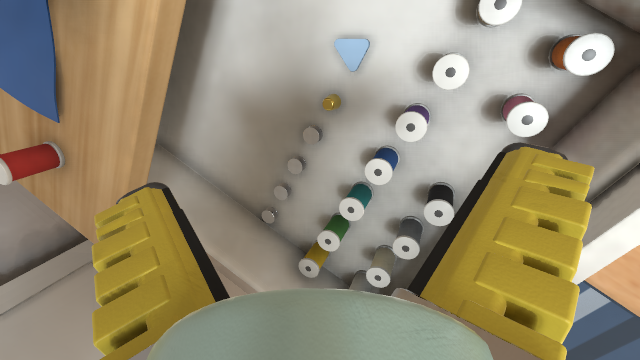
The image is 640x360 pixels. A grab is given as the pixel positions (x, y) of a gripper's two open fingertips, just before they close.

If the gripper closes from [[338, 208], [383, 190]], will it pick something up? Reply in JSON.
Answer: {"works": true}

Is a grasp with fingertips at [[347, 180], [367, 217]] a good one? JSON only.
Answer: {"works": true}

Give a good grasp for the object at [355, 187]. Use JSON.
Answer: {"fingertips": [[341, 185], [377, 209]]}

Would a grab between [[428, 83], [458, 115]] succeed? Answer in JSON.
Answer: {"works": false, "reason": "slips"}

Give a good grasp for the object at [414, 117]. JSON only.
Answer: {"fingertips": [[392, 107], [438, 132]]}

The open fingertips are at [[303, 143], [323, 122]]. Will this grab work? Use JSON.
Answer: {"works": true}

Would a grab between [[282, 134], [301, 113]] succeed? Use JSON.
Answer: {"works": false, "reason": "misses"}

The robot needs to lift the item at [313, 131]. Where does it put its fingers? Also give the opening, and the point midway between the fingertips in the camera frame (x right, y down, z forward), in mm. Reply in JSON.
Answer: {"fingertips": [[299, 131], [329, 136]], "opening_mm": 39, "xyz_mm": [-7, -55, 373]}

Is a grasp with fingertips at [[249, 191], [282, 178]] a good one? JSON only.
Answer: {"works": false, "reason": "slips"}

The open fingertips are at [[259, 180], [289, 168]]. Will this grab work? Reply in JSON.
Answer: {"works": false, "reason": "misses"}

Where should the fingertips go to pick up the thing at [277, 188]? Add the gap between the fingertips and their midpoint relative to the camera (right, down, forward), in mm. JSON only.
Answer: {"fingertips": [[273, 178], [293, 201]], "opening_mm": 41, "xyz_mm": [-49, 14, 422]}

